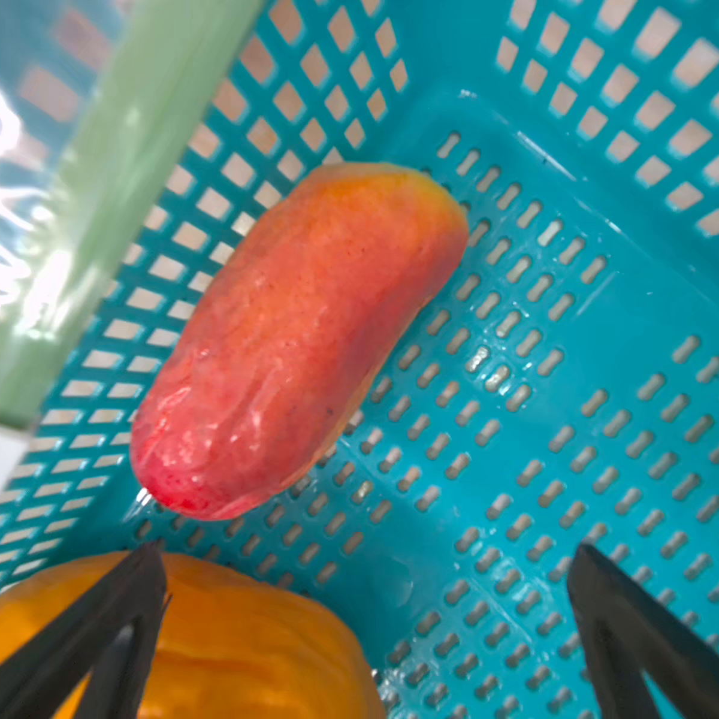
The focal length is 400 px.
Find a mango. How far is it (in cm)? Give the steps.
Pixel: (346, 258)
Opposite edges: (171, 509), (407, 169)
Size in pixels = √((407 − 171)² + (509 − 169)²) = 414 px
Physical size ≈ 10.6 cm
Distance = focal length × physical size / size in pixels = 400 × 10.6 / 414 = 10.2 cm
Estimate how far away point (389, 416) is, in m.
0.140
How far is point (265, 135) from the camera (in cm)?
10.7
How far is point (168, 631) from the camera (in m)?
0.110
